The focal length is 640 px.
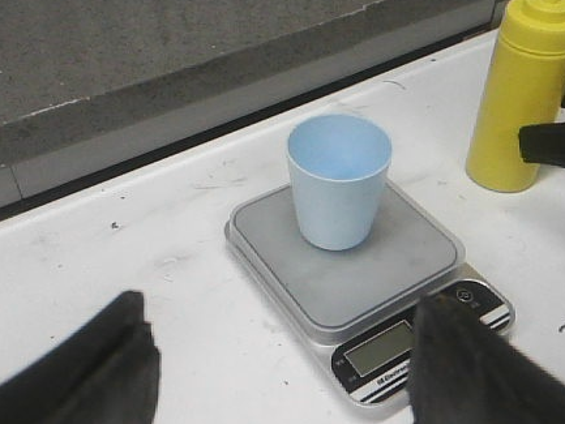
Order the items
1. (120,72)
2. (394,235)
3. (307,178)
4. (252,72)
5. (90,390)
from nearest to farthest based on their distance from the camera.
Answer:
1. (90,390)
2. (307,178)
3. (394,235)
4. (120,72)
5. (252,72)

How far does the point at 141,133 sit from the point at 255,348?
24.7cm

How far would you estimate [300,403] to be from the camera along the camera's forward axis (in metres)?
0.44

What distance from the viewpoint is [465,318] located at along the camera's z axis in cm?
10.0

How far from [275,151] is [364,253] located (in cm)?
18.7

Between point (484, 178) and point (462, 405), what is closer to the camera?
point (462, 405)

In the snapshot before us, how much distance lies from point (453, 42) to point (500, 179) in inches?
10.93

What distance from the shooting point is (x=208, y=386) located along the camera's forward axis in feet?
1.47

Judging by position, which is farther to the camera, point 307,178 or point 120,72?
point 120,72

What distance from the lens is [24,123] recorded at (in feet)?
1.70

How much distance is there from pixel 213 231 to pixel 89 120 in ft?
0.47

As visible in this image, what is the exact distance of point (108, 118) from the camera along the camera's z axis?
1.831 feet

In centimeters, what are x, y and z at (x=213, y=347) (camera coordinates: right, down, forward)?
(-5.0, 9.8, 46.9)

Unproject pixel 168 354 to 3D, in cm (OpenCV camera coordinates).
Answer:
(-8.2, 10.2, 46.7)

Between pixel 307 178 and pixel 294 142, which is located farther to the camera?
pixel 294 142

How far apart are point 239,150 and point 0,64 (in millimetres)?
228

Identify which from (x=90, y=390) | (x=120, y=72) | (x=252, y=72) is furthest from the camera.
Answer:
(x=252, y=72)

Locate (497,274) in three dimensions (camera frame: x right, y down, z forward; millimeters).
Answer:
(173, 50, 514)

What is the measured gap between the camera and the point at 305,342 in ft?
1.47

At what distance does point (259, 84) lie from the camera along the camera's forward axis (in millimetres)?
648

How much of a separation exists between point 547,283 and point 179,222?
30.8 cm

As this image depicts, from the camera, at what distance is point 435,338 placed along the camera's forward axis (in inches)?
4.12

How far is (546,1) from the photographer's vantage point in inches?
18.68
